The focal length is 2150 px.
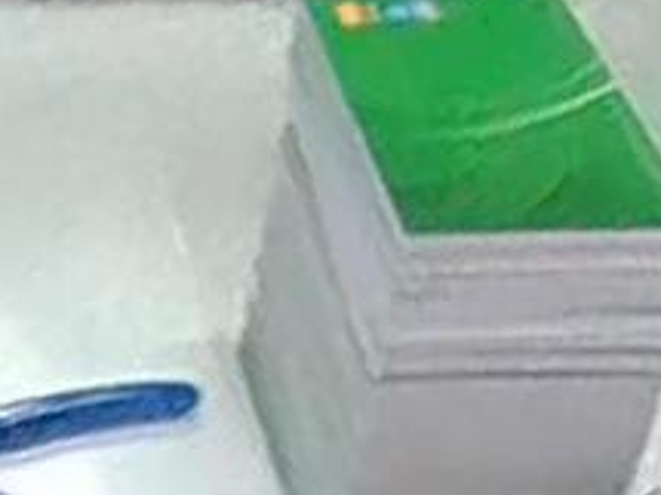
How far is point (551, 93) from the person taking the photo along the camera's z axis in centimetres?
59.6

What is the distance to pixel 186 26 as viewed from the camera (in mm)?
865

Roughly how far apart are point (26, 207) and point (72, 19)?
0.415 ft

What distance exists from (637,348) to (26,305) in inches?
9.44

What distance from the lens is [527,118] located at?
1.935ft

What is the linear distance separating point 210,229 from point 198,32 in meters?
0.135

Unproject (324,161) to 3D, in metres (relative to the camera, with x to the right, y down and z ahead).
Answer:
(-0.002, -0.024, 0.599)

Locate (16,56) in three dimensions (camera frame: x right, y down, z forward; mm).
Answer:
(-122, -74, 836)

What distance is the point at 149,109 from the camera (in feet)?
2.676

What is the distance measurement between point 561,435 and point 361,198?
0.274ft

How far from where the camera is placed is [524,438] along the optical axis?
577mm

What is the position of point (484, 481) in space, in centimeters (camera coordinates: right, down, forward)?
(4.1, 6.3, 57.9)

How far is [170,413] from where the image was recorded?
26.08 inches

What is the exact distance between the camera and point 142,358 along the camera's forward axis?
2.270 feet

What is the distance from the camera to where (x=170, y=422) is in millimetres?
659

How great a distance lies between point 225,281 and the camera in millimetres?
721
